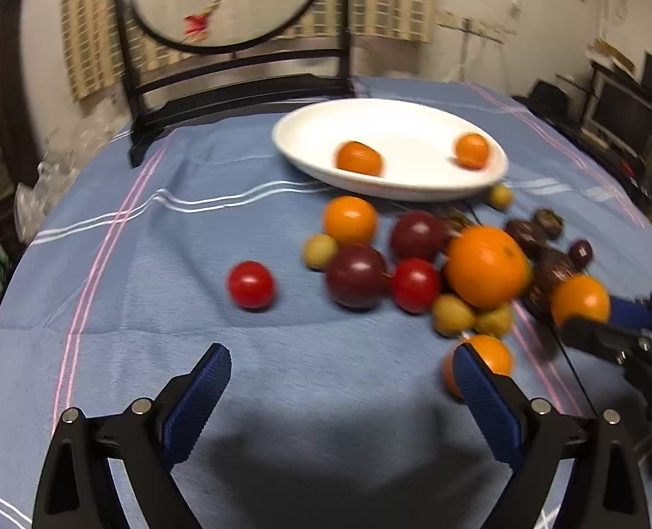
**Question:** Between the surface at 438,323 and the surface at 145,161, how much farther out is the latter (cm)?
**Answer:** 18.2

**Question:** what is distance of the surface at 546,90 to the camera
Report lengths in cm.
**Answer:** 77.6

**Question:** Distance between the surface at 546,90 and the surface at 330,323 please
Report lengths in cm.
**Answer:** 135.9

